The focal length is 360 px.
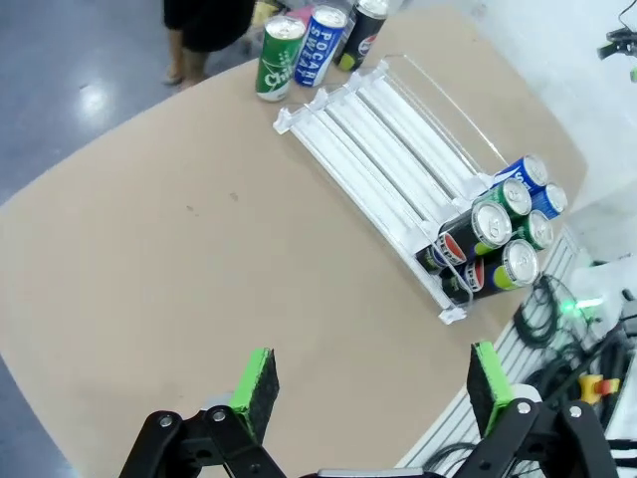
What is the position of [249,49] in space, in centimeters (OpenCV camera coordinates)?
(-32.8, -92.7, 153.7)

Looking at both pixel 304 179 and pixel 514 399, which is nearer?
pixel 514 399

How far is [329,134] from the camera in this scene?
1.684 ft

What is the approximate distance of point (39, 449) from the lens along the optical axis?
0.913m

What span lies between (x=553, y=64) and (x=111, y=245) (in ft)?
4.692

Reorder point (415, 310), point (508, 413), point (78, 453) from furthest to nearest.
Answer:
point (415, 310), point (78, 453), point (508, 413)

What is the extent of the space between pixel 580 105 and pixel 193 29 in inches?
56.82

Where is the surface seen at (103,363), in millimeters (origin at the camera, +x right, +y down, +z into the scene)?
(-244, 137, 343)

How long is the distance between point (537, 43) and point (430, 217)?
1.048 metres

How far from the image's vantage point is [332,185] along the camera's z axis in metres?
0.497

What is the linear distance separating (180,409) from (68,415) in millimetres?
141

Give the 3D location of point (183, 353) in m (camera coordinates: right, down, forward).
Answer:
(-0.152, 0.124, 0.377)

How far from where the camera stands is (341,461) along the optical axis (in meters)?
0.386

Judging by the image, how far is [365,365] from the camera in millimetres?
434

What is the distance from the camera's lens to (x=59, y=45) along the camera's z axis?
142.4 centimetres

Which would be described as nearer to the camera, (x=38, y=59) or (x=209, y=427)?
(x=209, y=427)

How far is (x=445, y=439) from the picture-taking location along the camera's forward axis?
581mm

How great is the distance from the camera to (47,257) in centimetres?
35.6

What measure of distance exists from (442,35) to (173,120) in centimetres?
63.2

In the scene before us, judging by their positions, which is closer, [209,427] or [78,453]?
[209,427]

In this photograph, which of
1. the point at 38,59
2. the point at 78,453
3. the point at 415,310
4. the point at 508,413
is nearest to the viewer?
the point at 508,413

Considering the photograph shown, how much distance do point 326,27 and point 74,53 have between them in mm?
1824

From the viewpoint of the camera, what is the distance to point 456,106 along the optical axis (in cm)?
63.0
